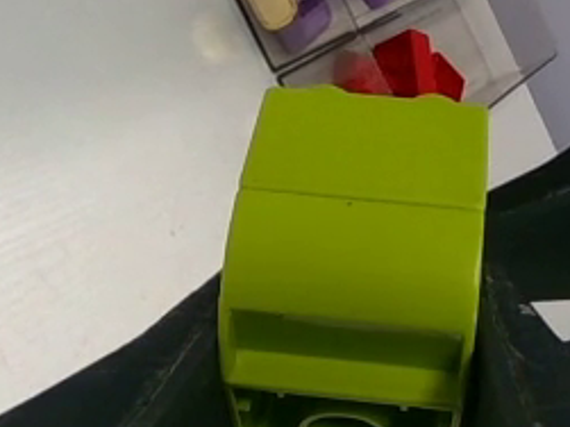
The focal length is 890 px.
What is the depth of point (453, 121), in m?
0.121
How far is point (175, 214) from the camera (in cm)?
42.4
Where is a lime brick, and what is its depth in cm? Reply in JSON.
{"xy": [355, 285], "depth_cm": 10.7}
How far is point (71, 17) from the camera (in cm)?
41.1
